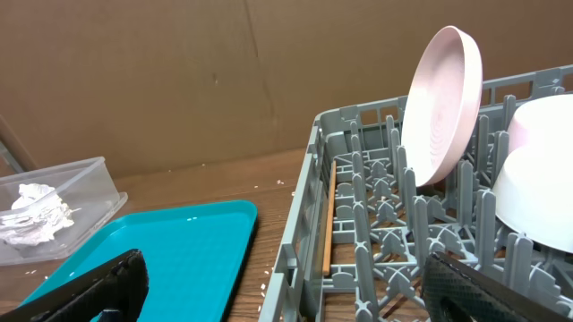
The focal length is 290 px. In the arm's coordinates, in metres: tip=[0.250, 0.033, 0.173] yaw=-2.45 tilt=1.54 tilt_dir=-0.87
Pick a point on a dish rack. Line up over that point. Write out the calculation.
Dish rack: at (421, 228)
Going straight down, the gripper lands: below the image
Gap right in the image ~ 0.094 m
Gap up in the image ~ 0.136 m
Image right, in the arm's axes = (cos(yaw), sin(yaw)) = (cos(-2.45), sin(-2.45)) = (-0.770, -0.638)
Image up, in the arm's axes = (-sin(yaw), cos(yaw)) = (0.638, -0.770)
Move = gap right * image right + gap up * image up = 0.094 * (-0.770, -0.638) + 0.136 * (0.638, -0.770) = (0.014, -0.165) m
Target = tip + move = (0.250, 0.033) + (0.014, -0.165) = (0.264, -0.132) m
Distance to move = sqrt(0.014**2 + (-0.165)**2) = 0.166 m
Lined up before moving (within 0.02 m)? 0.166 >= 0.02, so no
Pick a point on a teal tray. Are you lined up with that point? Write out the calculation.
Teal tray: at (193, 240)
Going straight down, the gripper lands: below the image
Gap right in the image ~ -0.188 m
Gap up in the image ~ 0.266 m
Image right, in the arm's axes = (cos(yaw), sin(yaw)) = (cos(-2.45), sin(-2.45)) = (-0.770, -0.638)
Image up, in the arm's axes = (-sin(yaw), cos(yaw)) = (0.638, -0.770)
Move = gap right * image right + gap up * image up = -0.188 * (-0.770, -0.638) + 0.266 * (0.638, -0.770) = (0.314, -0.085) m
Target = tip + move = (0.250, 0.033) + (0.314, -0.085) = (0.564, -0.052) m
Distance to move = sqrt(0.314**2 + (-0.085)**2) = 0.325 m
Lined up (within 0.02 m)? 0.325 >= 0.02, so no
